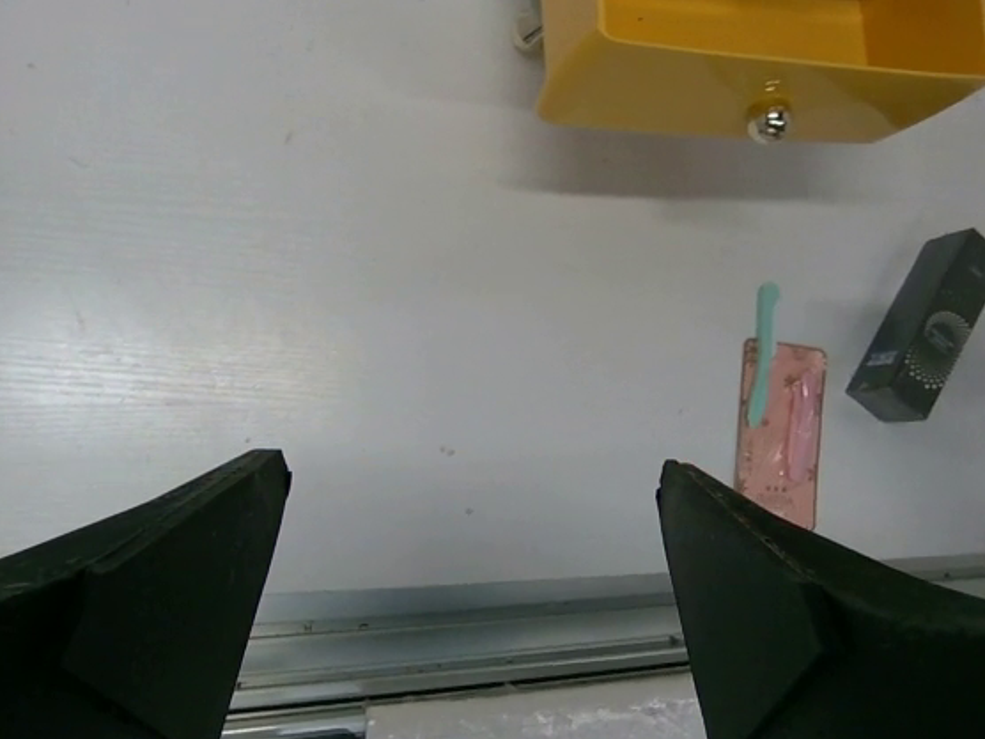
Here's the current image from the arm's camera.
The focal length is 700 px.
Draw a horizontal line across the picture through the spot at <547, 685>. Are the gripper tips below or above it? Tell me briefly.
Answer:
In the picture, the gripper tips are above the spot at <547, 685>.
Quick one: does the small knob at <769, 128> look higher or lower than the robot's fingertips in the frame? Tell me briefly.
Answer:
In the frame, the small knob at <769, 128> appears higher than the robot's fingertips.
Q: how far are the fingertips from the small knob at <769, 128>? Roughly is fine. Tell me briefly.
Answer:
roughly 0.28 meters
